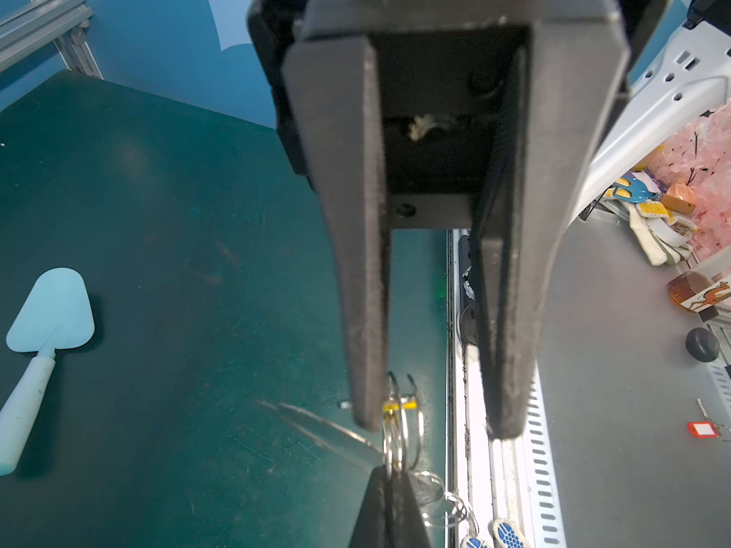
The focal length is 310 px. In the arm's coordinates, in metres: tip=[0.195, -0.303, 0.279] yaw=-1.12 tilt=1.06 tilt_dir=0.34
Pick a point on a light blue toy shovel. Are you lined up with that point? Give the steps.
Light blue toy shovel: pixel (49, 322)
Spot straight below the gripper: (328, 514)
Offset right in the picture ≈ -0.312 m
Offset up in the picture ≈ 0.163 m
Picture right, in the arm's axes = (cos(yaw), sin(yaw)) = (cos(-1.12), sin(-1.12)) = (0.436, -0.900)
Picture up, in the arm's axes = (-sin(yaw), cos(yaw)) = (0.900, 0.436)
Move = offset right * picture right + offset up * picture up = -0.312 * (0.436, -0.900) + 0.163 * (0.900, 0.436) = (0.011, 0.352) m
Goal = tip + move = (0.195, -0.303) + (0.011, 0.352) = (0.206, 0.049) m
Distance to move = sqrt(0.011^2 + 0.352^2) = 0.352 m
Lined up (within 0.02 m)? 0.352 >= 0.02, so no
